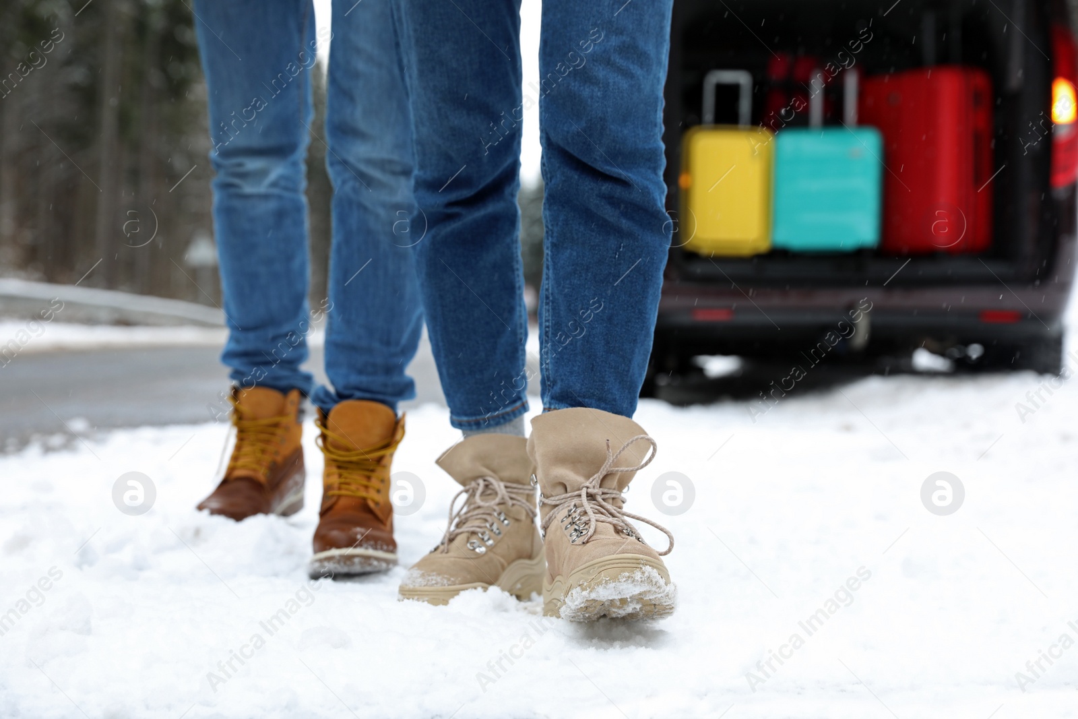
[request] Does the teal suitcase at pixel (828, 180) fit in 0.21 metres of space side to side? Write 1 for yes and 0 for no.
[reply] 0
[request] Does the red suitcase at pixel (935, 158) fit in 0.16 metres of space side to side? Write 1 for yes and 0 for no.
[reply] 0
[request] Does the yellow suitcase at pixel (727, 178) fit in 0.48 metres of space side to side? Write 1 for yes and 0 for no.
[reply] 1
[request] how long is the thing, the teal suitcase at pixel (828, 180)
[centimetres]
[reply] I'd put the teal suitcase at pixel (828, 180) at 63.9 centimetres.
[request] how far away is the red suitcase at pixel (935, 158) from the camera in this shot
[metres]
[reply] Approximately 4.381 metres.
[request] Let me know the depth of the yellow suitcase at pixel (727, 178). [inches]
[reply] Somewhere near 172.6 inches.
